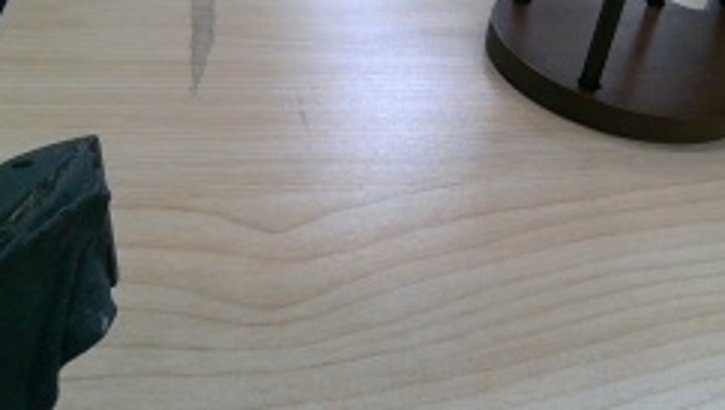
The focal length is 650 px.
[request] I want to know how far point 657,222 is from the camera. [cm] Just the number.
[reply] 19.4
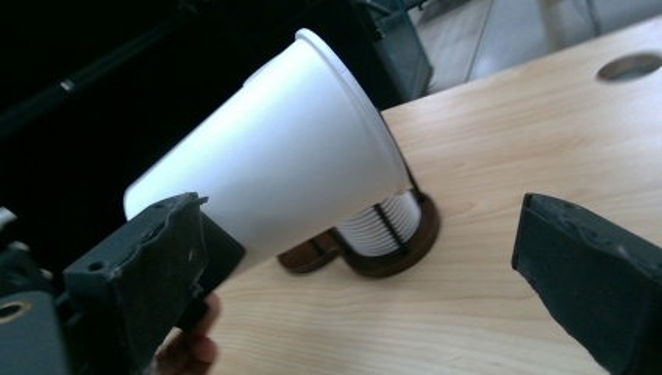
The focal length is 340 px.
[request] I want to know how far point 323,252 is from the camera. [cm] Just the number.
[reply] 36.6
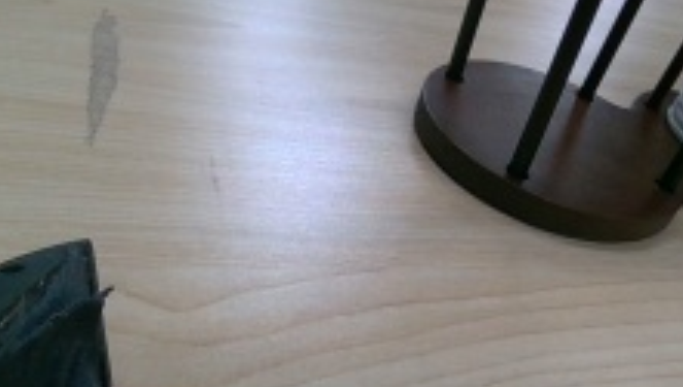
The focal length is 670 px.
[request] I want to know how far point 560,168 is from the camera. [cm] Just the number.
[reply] 23.8
